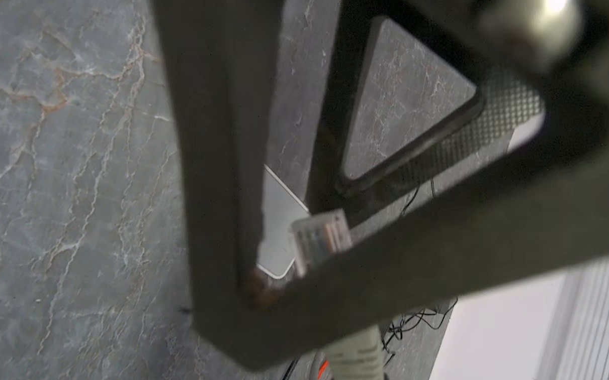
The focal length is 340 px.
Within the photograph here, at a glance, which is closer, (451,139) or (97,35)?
(451,139)

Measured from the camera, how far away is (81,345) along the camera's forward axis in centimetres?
26.2

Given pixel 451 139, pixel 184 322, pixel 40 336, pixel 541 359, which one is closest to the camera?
pixel 451 139

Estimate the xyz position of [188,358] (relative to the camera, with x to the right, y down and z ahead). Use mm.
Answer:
(-98, 139, 312)

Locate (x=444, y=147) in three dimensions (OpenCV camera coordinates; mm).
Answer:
(41, -12, 95)

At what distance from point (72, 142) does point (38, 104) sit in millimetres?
25

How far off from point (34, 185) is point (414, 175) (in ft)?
0.783

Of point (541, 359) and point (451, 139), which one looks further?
point (541, 359)

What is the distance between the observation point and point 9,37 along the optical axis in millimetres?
221

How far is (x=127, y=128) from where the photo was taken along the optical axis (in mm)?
260

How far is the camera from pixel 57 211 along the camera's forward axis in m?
0.245

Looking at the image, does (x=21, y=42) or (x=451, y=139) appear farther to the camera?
(x=21, y=42)

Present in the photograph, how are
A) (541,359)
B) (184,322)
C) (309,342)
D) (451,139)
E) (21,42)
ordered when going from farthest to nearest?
(541,359)
(184,322)
(21,42)
(451,139)
(309,342)

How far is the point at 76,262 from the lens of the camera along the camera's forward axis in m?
0.254

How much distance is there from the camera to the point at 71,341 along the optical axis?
0.850ft

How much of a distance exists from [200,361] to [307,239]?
29.7cm

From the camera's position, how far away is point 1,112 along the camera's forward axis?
224 mm

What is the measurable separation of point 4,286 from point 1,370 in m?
0.051

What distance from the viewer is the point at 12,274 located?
0.236 metres

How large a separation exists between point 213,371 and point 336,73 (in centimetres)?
31.1

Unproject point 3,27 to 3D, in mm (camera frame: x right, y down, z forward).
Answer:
(-164, -84, 219)

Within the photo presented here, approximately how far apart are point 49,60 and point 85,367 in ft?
0.641

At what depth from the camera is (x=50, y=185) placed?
24.1cm
